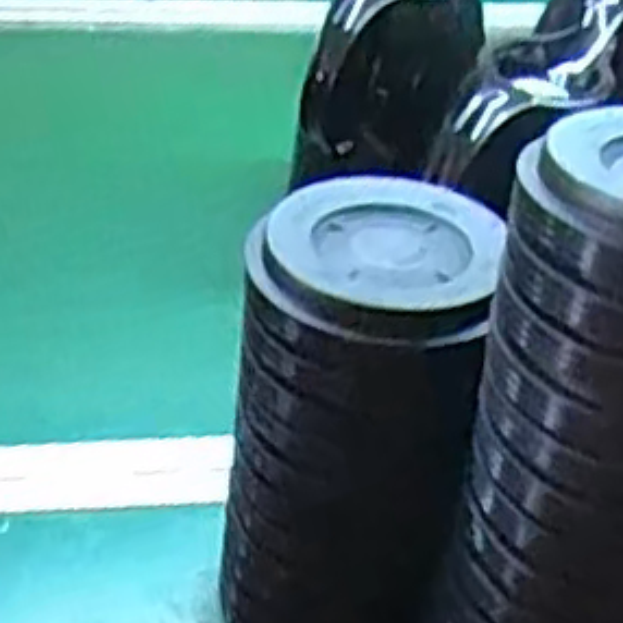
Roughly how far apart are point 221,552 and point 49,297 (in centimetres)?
22.6

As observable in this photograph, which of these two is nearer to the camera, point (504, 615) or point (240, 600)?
point (504, 615)

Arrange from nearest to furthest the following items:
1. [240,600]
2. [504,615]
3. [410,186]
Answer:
[504,615] → [410,186] → [240,600]

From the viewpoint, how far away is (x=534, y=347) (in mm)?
486

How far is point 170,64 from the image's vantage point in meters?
1.121

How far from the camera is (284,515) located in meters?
0.617

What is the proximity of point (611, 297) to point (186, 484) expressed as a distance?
1.119 ft

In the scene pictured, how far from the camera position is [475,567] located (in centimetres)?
54.3

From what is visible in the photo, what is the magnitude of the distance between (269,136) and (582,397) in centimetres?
70.9

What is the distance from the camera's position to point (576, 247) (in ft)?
1.480

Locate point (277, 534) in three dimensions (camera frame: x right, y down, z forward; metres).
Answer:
(-0.016, 0.106, 0.628)

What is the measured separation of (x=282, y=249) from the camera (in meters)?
0.550

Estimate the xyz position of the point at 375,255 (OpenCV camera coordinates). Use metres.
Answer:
(0.028, -0.024, 0.561)

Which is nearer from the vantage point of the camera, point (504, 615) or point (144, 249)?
point (504, 615)

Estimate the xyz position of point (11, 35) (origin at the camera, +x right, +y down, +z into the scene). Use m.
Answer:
(-0.256, -0.235, 1.078)

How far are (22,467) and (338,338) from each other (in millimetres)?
268

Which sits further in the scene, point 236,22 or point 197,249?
point 236,22

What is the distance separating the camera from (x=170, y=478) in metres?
0.726

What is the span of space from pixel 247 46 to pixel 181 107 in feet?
0.276

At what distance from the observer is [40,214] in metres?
0.892

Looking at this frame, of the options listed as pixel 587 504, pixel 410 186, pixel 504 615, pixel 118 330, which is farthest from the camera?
pixel 118 330

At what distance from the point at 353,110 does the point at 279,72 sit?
32.0 centimetres

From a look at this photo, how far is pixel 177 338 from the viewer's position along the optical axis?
0.779m
